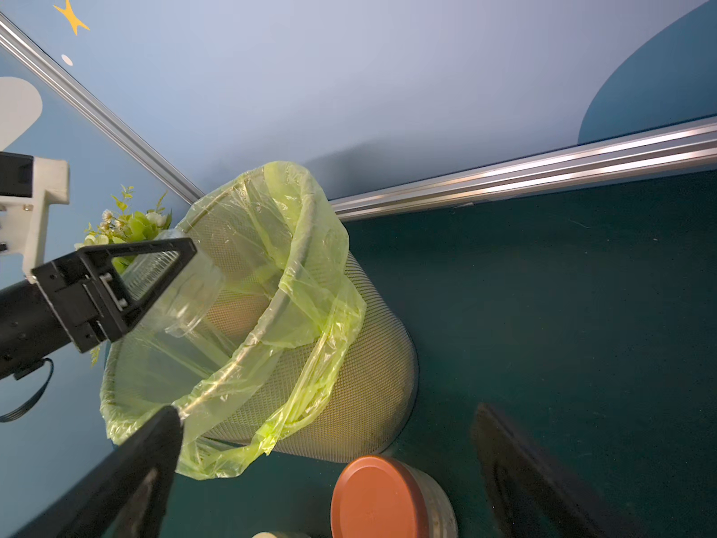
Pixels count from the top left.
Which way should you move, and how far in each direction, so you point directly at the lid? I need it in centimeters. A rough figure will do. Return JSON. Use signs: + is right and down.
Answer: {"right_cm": 5, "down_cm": 20}
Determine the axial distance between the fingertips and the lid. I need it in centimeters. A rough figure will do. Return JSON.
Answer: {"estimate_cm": 8}
